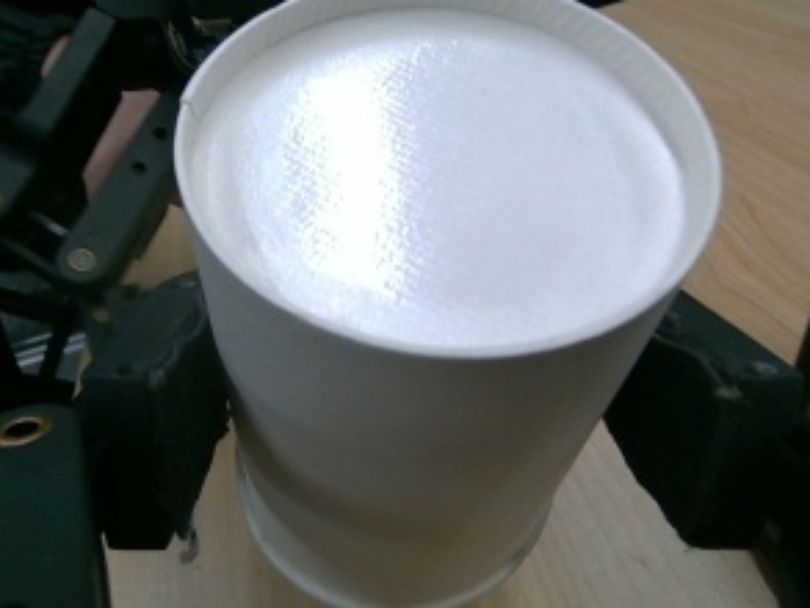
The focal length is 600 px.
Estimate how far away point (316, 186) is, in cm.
6.8
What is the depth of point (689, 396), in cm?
7.5
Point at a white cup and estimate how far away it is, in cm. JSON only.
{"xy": [449, 161], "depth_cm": 7.0}
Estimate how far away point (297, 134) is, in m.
0.07
